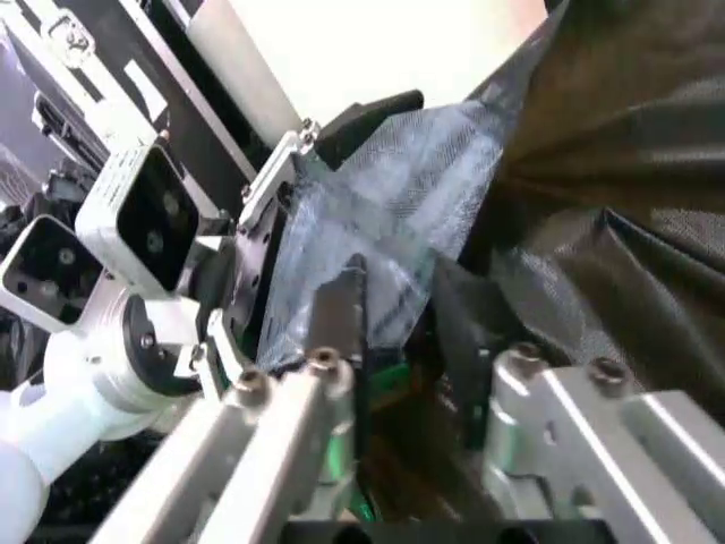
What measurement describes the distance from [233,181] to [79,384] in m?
0.847

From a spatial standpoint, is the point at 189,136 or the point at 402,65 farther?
the point at 189,136

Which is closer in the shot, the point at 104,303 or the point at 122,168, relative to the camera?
the point at 122,168

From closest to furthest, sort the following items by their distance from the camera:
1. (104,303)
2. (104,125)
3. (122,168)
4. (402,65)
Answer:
(122,168) < (104,303) < (402,65) < (104,125)

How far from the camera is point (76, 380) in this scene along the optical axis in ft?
0.776

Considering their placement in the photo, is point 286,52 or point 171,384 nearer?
point 171,384

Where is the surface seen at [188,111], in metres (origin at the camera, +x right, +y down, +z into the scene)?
(-0.448, -0.323, 0.959)

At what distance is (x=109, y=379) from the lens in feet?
0.748

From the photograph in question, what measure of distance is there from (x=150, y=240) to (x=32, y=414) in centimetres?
16.5

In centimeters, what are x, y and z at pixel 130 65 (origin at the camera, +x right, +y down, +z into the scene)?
(-55.7, -38.5, 88.6)

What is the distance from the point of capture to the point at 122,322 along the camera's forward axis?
21.4cm

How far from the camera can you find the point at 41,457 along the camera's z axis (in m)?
0.243

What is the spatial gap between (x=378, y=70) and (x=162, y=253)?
0.448 m

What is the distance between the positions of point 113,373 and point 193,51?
0.943 m

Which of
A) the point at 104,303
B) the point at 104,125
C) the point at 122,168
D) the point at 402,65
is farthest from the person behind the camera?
the point at 104,125

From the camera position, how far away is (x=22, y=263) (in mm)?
203

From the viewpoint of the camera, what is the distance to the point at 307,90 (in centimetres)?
64.0

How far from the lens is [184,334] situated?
0.192 m

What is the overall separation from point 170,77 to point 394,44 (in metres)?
0.703

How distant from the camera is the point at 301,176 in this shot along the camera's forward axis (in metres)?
0.195

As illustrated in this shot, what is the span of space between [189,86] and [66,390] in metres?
0.879

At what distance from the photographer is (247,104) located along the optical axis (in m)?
1.000

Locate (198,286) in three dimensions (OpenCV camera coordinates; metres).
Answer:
(-0.082, 0.004, 0.187)
